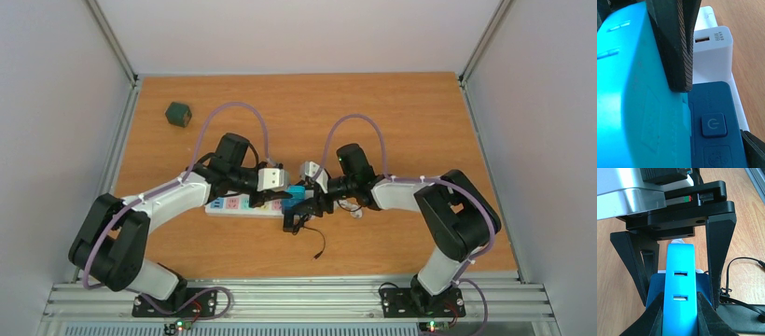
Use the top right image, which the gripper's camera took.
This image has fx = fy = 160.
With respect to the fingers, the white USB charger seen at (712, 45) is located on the right.
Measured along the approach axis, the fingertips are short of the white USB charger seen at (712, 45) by 6 centimeters.
